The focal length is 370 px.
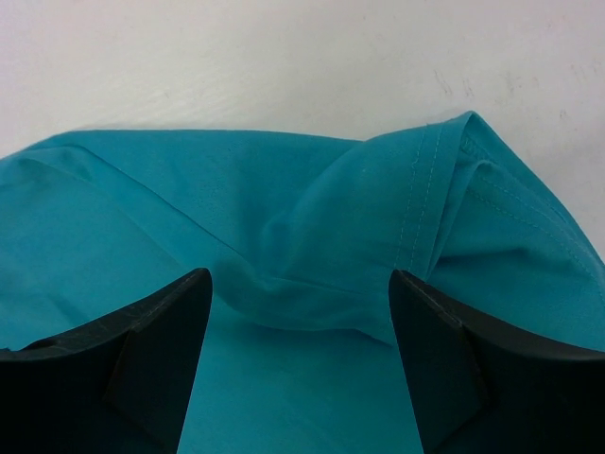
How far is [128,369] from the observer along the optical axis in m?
0.081

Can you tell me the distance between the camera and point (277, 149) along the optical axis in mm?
191

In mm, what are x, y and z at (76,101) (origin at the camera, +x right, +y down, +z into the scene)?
(-124, -68, 203)

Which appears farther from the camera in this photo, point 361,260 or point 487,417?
point 361,260

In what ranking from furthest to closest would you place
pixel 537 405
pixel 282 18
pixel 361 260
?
pixel 282 18
pixel 361 260
pixel 537 405

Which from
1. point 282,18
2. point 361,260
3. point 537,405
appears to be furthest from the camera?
point 282,18

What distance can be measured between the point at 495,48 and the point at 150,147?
0.617 ft

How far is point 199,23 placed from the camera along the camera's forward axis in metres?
0.201

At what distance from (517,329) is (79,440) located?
0.307ft

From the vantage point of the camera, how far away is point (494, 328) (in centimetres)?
8.4

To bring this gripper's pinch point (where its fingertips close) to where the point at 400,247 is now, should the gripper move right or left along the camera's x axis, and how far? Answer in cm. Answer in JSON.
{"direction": "right", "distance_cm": 4.9}

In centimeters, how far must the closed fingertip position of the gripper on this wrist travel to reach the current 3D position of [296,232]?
3.4

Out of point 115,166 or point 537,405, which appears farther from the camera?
point 115,166

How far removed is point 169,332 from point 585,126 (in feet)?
0.703

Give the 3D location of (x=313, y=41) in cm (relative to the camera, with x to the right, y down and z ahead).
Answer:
(0.7, -9.8, 19.6)

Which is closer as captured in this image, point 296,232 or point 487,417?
point 487,417

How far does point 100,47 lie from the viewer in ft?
0.667

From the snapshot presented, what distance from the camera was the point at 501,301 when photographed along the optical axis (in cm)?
17.3

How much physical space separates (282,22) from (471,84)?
0.105 meters

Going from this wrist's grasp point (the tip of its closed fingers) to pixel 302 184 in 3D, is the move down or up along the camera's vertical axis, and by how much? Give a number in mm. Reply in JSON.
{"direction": "up", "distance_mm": 39}

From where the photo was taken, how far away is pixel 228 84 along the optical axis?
0.198 metres

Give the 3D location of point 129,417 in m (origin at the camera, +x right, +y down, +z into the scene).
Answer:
(-0.038, 0.043, 0.082)

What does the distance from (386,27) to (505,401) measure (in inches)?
7.42

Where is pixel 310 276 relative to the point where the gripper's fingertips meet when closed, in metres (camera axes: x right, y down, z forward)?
(0.008, 0.005, 0.027)

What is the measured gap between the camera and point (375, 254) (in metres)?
0.173

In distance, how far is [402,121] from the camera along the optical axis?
0.192m

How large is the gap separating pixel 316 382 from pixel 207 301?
2.94 inches
